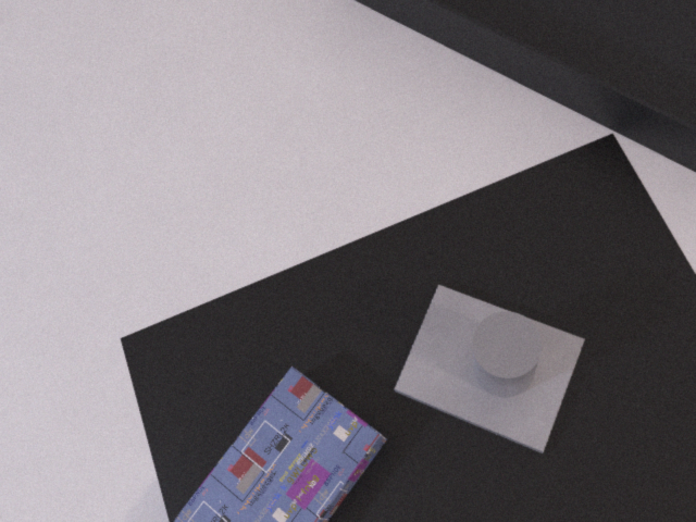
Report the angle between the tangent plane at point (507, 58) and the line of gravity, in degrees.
0°.
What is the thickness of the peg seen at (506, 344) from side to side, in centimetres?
3.5cm.
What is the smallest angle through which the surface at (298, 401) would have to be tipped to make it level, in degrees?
0°.
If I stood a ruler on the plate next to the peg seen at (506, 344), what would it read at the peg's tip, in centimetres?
6.0cm.
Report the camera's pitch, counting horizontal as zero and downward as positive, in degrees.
68°.
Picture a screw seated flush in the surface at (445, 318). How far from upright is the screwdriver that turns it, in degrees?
0°.
